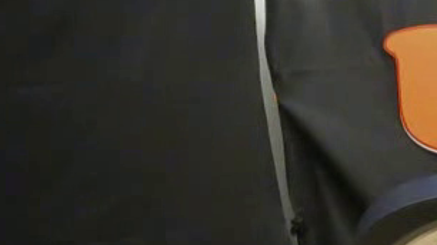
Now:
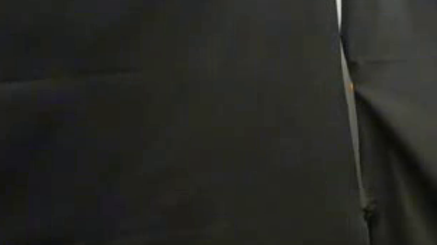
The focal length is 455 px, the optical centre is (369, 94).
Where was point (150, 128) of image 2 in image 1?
[72, 141]
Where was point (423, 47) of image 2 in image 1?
[346, 57]
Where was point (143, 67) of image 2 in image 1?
[64, 80]
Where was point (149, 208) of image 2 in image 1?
[73, 222]
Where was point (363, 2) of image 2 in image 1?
[287, 11]
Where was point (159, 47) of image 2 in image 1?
[79, 59]
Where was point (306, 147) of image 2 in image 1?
[229, 158]
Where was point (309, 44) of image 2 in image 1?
[231, 55]
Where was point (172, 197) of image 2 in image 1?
[95, 210]
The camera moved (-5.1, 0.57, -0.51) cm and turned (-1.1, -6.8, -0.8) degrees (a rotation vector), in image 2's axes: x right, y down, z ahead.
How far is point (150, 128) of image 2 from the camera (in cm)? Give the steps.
Same point in image 1: (72, 141)
Lens distortion: too large to triangulate
Depth ≈ 73.0 cm
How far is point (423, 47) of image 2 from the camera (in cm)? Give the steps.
Same point in image 1: (346, 57)
Lens distortion: too large to triangulate
Depth ≈ 101.5 cm
